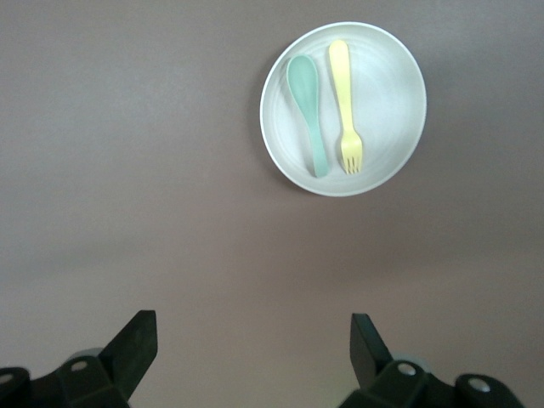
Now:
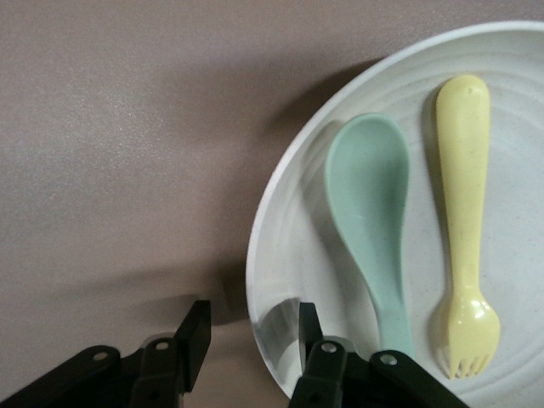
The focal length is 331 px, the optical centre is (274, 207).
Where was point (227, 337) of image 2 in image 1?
[251, 148]
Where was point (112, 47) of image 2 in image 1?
[213, 31]
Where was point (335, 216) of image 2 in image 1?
[291, 92]
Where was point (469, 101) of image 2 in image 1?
[339, 49]
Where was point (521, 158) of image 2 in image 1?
[367, 73]
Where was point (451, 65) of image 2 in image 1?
[332, 36]
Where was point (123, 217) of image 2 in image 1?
[214, 95]
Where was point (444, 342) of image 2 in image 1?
[341, 153]
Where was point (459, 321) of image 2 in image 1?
[345, 141]
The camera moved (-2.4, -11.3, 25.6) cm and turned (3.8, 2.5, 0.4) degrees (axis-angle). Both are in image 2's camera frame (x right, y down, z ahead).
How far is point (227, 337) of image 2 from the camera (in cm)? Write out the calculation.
Same point in image 1: (251, 148)
Lens distortion: small
Without the rotation = (251, 148) rotated by (-3.8, -2.5, -0.4) degrees = (236, 170)
Disparity in y = 170 - 337 = -167 px
Pixels from centre = 170 - 207 = -37 px
Depth = (focal length · move down - pixels from centre · move ahead) / disparity = (331 · (-11.3) - (-37) · 25.6) / (-167) = (-3740.3 - (-947.2)) / (-167) = -2793.1 / (-167) = 16.7 cm
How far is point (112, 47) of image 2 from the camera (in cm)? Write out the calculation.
Same point in image 1: (213, 31)
Lens distortion: small
Without the rotation = (213, 31) rotated by (-3.8, -2.5, -0.4) degrees = (199, 57)
Disparity in x = 199 - 112 = 87 px
Pixels from centre = 199 - 274 = -75 px
Depth = (focal length · move right - pixels from centre · move ahead) / disparity = (331 · (-2.4) - (-75) · 25.6) / 87 = (-794.4 - (-1920)) / 87 = 1125.6 / 87 = 12.9 cm
